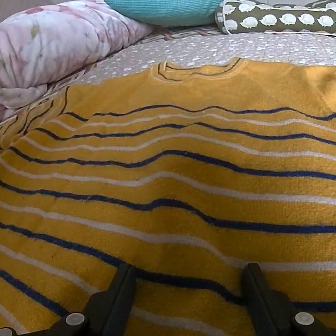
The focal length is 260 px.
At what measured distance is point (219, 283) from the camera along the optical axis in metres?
0.106

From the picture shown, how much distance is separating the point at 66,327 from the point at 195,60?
45.7 centimetres

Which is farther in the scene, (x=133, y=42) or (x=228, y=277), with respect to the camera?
(x=133, y=42)

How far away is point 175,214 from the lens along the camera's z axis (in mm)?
144

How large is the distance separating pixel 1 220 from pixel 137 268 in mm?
152

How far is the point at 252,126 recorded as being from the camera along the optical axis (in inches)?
7.68

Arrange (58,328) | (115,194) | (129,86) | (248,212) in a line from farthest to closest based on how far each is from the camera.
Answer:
(129,86), (115,194), (248,212), (58,328)

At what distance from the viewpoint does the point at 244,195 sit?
143 millimetres

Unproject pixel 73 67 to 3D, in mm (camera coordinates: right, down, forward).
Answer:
(-270, -292, 650)

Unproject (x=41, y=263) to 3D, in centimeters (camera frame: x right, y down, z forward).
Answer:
(-8.2, 5.8, 13.9)

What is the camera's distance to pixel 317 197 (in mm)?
127

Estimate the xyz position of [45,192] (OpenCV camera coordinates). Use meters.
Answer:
(-0.108, 0.019, 0.205)

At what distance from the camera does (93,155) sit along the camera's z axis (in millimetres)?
229

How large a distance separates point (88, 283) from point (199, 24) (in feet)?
2.908

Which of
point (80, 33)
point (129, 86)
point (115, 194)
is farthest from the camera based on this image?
point (80, 33)

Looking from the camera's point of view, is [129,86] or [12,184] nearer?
[12,184]

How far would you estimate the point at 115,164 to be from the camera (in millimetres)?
205

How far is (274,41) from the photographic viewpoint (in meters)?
0.471

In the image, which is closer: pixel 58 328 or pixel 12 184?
pixel 58 328

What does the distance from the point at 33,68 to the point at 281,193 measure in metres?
0.623

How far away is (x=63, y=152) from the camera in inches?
9.79

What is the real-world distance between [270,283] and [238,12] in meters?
0.693
